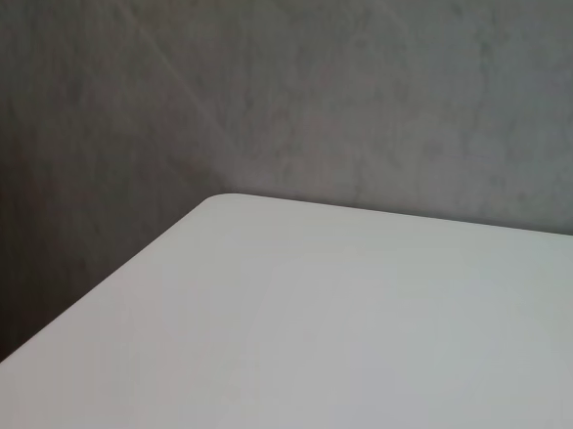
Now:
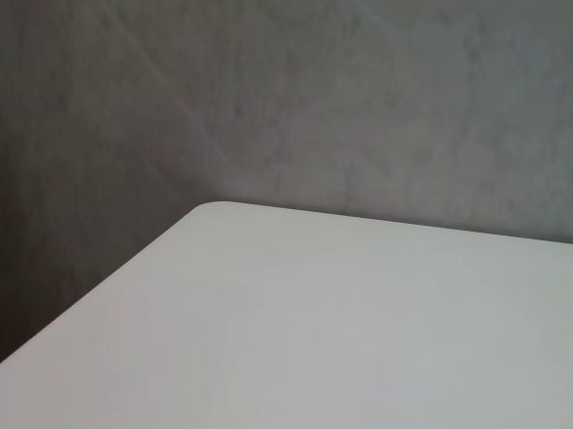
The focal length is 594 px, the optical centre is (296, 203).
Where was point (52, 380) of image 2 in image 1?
[69, 368]
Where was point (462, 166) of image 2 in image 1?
[473, 159]
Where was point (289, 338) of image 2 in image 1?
[301, 329]
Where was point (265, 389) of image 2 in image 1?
[278, 379]
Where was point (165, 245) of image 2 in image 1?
[177, 237]
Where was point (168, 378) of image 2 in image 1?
[183, 367]
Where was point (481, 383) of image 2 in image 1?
[492, 375]
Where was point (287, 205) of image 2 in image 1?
[297, 198]
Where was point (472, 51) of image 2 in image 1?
[484, 44]
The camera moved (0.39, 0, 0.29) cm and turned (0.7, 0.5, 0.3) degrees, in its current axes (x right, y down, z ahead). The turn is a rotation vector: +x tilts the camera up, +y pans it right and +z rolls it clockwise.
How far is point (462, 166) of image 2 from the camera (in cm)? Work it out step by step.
Same point in image 1: (473, 159)
Lens distortion: small
Corrected for the turn = (473, 159) rotated by (-0.7, -0.5, -0.3) degrees = (467, 165)
Parallax in x = 467 - 462 = 5 px, too small to triangulate
Depth by eye ≈ 47.7 cm
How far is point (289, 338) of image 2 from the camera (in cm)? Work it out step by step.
Same point in image 1: (301, 329)
Lens distortion: small
Corrected for the turn = (301, 329) rotated by (-0.7, -0.5, -0.3) degrees = (297, 337)
Parallax in x = 297 - 289 = 8 px, too small to triangulate
Depth by eye ≈ 33.6 cm
